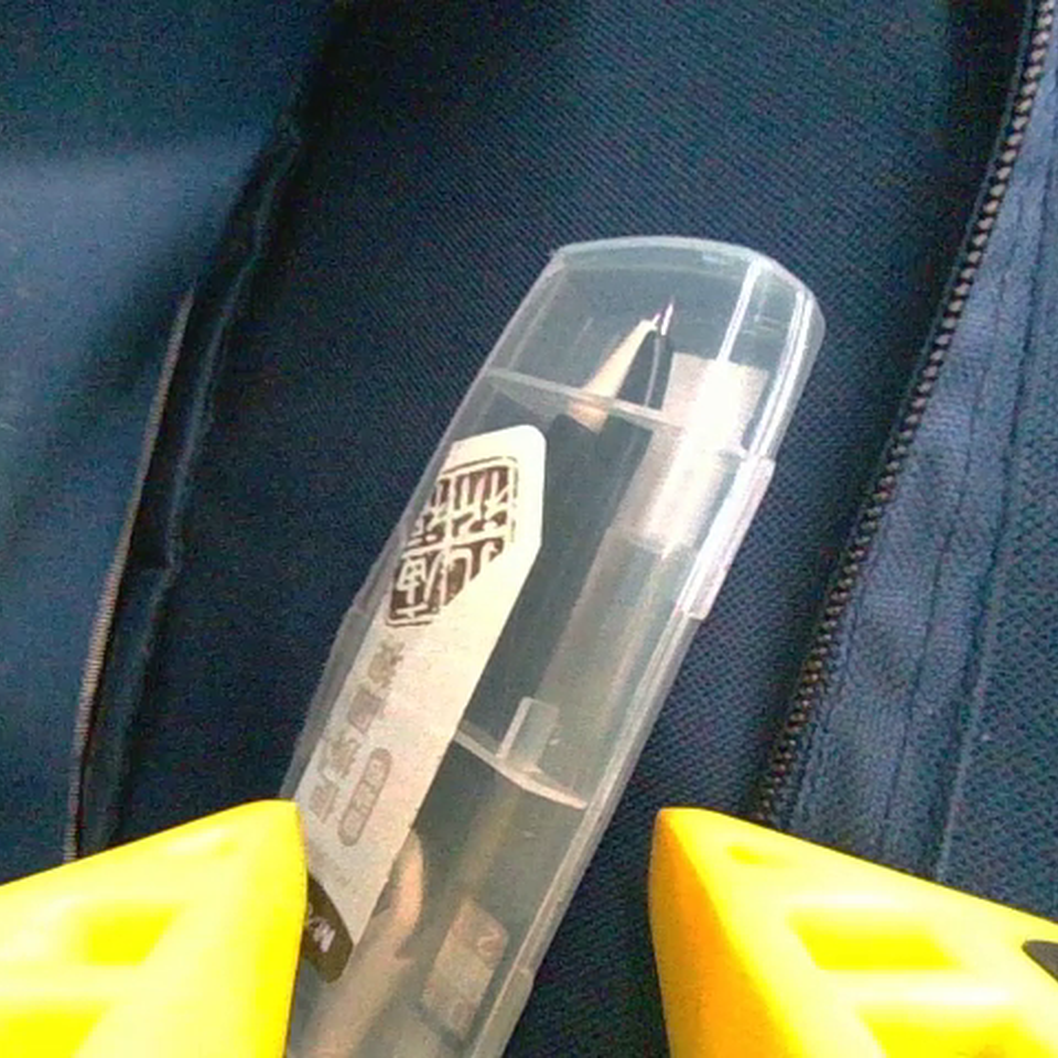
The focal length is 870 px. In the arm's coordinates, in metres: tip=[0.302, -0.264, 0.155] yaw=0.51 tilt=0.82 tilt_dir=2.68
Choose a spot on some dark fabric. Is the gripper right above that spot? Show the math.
Dark fabric: pixel (1001, 743)
Going straight down, the gripper lands at: (521, 841)
Offset right in the image ≈ 0.050 m
Offset up in the image ≈ 0.012 m
Image right, in the arm's axes = (cos(yaw), sin(yaw)) = (cos(0.51), sin(0.51)) = (0.873, 0.488)
Image up, in the arm's axes = (-sin(yaw), cos(yaw)) = (-0.488, 0.873)
Move = offset right × image right + offset up × image up = 0.050 × (0.873, 0.488) + 0.012 × (-0.488, 0.873) = (0.038, 0.035) m
Goal = tip + move = (0.302, -0.264) + (0.038, 0.035) = (0.340, -0.229) m
Distance to move = √(0.038² + 0.035²) = 0.052 m
Lined up (within 0.02 m)? 0.052 ≥ 0.02, so no
